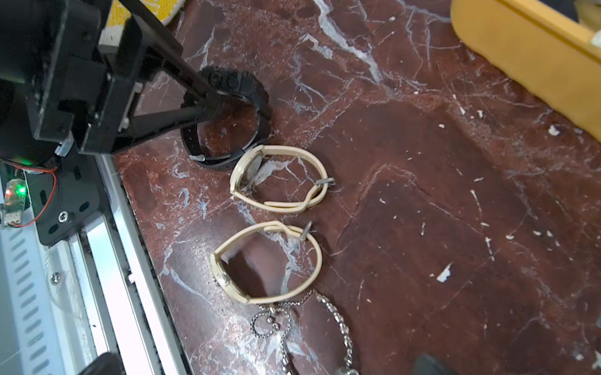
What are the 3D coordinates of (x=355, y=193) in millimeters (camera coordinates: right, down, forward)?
(38, 4, 233)

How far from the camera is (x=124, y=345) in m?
0.23

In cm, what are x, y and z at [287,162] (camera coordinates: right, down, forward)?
(-1.2, -1.9, 24.9)

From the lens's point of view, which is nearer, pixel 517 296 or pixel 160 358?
pixel 517 296

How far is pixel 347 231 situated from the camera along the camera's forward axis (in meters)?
0.23

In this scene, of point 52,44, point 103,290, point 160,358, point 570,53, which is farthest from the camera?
point 103,290

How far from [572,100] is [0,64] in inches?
12.01

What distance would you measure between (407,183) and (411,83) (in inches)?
2.96

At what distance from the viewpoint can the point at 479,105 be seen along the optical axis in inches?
9.31

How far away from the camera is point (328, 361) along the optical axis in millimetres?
204

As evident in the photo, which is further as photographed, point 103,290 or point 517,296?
point 103,290

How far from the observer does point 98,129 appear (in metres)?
0.15

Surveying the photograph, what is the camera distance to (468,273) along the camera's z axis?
0.21m

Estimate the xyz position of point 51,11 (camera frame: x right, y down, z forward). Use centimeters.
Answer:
(-11.1, -7.3, 12.6)

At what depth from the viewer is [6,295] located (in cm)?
25.6

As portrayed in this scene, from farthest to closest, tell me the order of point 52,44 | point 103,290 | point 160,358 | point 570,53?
point 103,290, point 160,358, point 570,53, point 52,44

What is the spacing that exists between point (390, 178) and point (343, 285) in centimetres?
7.8

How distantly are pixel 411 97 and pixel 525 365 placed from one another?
0.565ft

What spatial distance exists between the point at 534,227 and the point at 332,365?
0.15 metres

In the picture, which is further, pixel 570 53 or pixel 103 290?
pixel 103 290

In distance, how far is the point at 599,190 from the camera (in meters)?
0.21

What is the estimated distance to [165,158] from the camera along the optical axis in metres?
0.27

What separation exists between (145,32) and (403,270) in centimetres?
19.7
